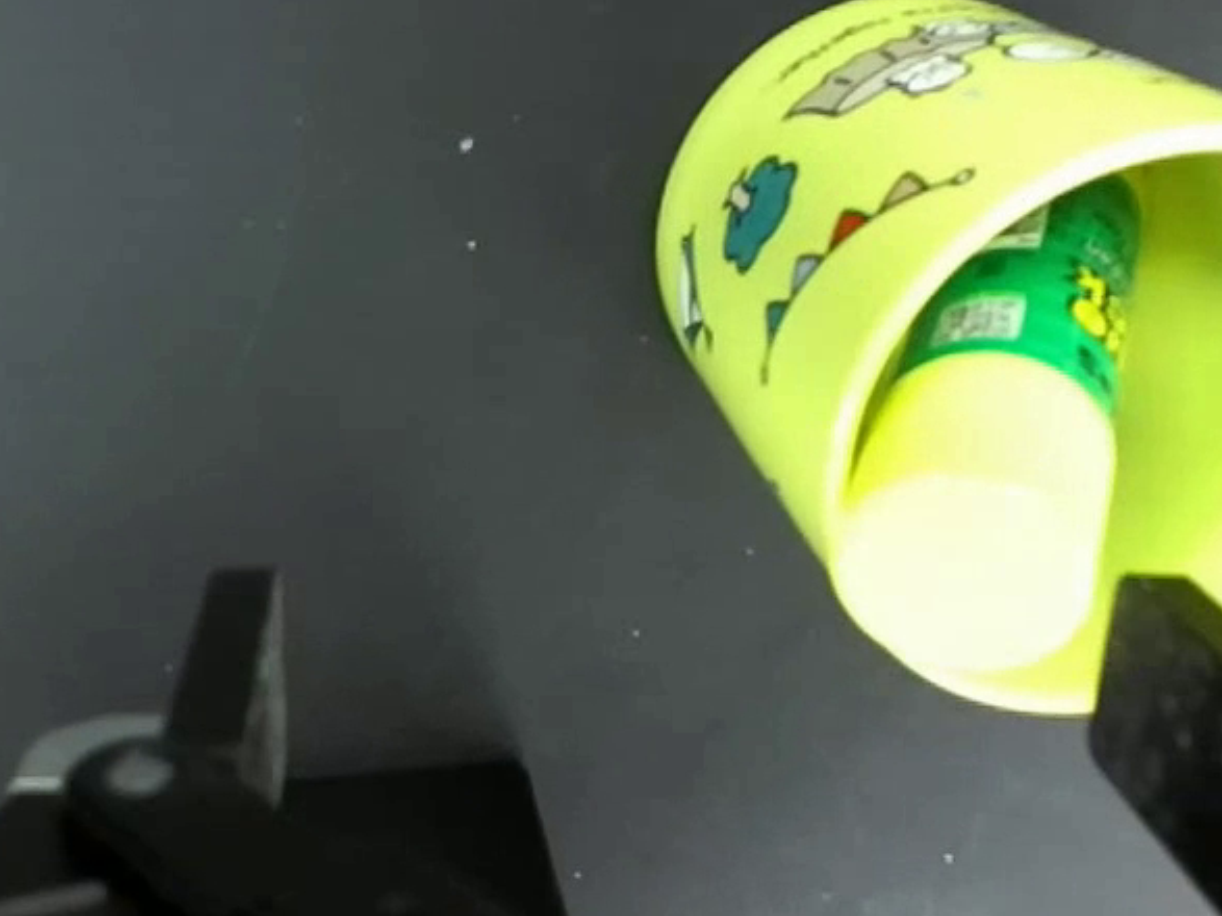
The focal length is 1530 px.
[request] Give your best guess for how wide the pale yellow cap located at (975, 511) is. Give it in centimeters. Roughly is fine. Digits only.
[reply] 3
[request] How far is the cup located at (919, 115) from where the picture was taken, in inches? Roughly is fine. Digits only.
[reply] 8
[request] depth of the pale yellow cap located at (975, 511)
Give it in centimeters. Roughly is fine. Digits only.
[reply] 19
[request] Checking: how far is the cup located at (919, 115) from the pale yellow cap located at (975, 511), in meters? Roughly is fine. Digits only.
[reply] 0.06
